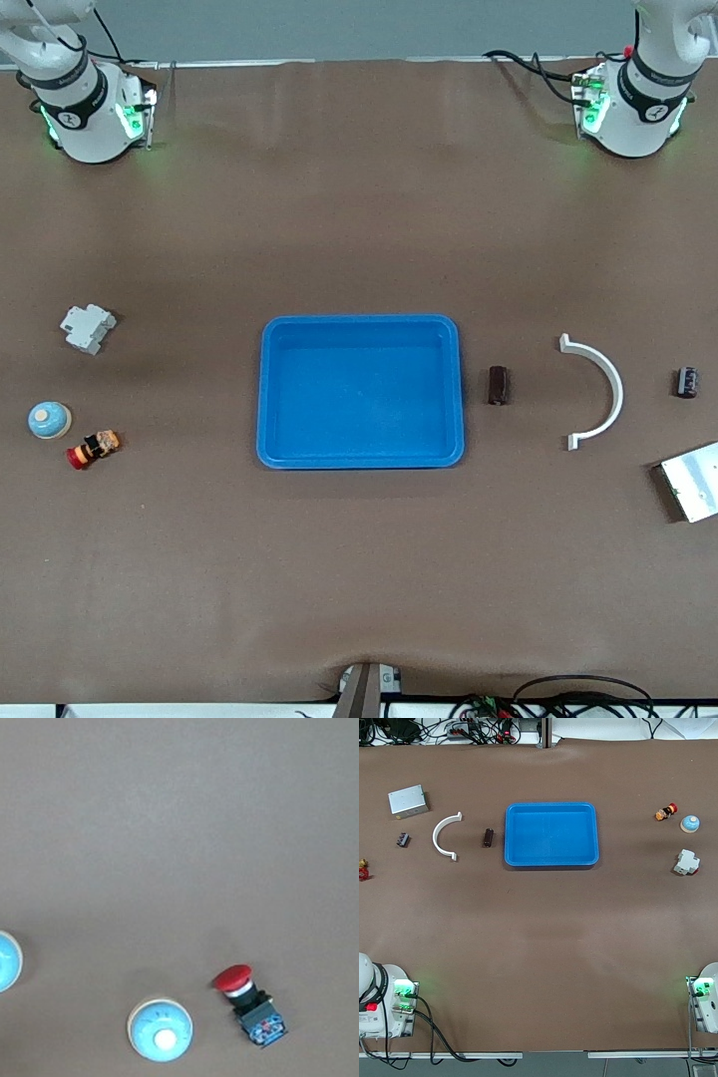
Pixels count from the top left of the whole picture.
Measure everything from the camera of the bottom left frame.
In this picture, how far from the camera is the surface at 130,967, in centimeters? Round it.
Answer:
about 59 cm
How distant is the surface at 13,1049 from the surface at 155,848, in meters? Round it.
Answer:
about 0.25 m
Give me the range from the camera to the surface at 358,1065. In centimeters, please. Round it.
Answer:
about 63 cm
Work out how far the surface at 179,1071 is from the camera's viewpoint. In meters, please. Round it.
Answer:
about 0.60 m
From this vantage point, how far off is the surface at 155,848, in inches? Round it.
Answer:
about 23 in
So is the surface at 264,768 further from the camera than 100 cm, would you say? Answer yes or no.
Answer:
no
